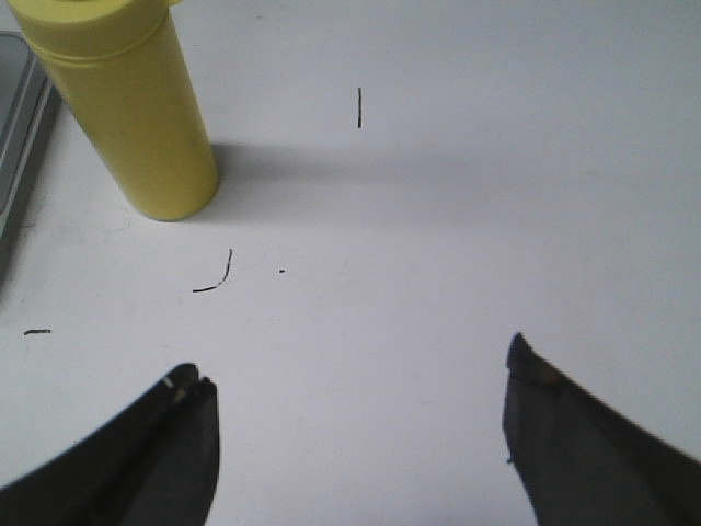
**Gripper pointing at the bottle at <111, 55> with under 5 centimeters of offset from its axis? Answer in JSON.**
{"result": false}

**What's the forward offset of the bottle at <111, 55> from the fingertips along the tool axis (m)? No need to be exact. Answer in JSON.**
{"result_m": 0.15}

